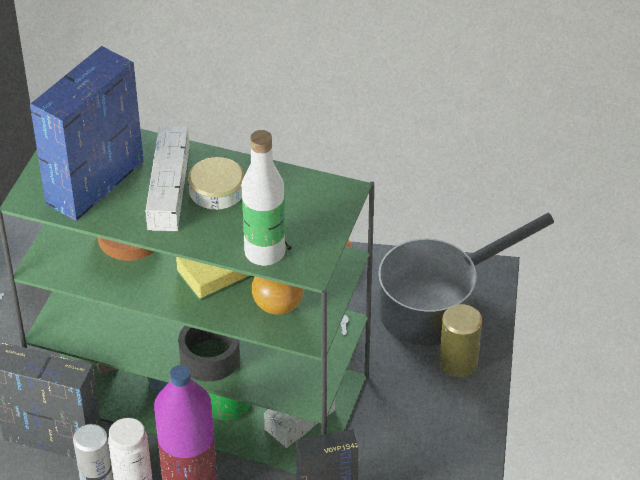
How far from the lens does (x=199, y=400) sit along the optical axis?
9.143 ft

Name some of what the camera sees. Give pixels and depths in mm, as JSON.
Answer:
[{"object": "box", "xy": [88, 132], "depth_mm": 2666}, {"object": "can", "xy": [216, 183], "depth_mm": 2753}]

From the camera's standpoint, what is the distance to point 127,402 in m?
3.103

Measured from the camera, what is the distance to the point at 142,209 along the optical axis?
2765 millimetres

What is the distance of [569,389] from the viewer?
165.15 inches

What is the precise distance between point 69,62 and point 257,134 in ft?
8.237

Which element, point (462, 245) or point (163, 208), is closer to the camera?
point (163, 208)

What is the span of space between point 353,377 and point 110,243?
1.679 ft

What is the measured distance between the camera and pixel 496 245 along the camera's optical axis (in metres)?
3.215

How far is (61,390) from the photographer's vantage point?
9.514 feet

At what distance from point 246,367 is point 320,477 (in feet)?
0.718

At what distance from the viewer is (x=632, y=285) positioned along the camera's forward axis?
4410 millimetres

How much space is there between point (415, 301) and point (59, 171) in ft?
2.693

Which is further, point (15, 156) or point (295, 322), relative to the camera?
point (15, 156)

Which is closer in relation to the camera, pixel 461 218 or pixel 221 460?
pixel 221 460

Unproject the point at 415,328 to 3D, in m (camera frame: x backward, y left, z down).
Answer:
(-3.163, -0.165, 0.152)

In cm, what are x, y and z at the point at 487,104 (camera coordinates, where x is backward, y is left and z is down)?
(-484.4, -44.2, -35.8)

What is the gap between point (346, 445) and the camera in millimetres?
2847
